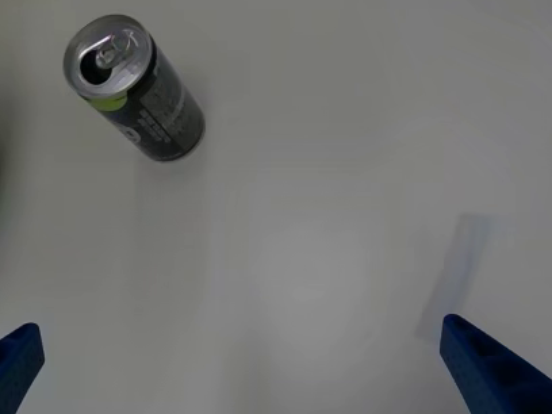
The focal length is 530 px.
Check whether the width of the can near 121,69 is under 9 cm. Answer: yes
